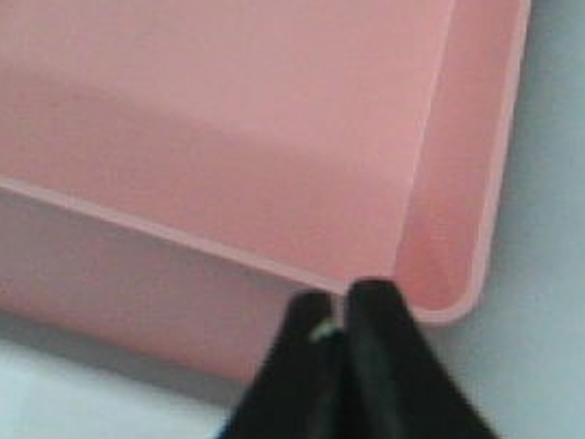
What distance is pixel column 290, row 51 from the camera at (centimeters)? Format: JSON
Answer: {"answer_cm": 42.9}
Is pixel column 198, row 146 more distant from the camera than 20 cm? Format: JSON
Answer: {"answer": true}
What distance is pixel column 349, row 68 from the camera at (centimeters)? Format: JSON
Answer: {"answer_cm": 43.0}
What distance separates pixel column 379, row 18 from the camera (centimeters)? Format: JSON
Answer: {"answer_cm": 44.6}
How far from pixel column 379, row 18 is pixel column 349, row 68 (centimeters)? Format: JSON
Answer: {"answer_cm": 3.2}
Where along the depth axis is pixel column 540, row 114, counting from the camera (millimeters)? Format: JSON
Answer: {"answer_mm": 442}
